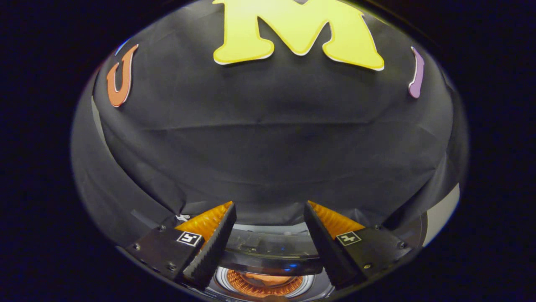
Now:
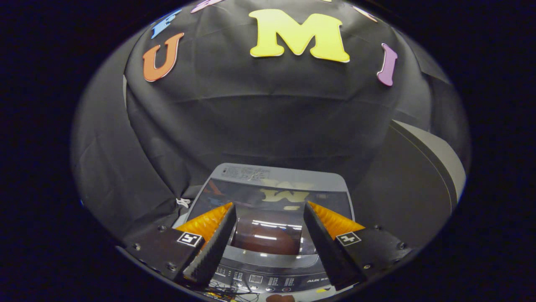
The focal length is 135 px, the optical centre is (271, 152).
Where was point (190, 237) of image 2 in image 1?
on the gripper
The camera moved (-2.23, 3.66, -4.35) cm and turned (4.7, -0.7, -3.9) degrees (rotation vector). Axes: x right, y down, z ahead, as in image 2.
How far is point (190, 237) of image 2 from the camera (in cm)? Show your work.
Same point in image 1: it moves with the camera, so can't triangulate
Estimated depth ≈ 6.0 cm
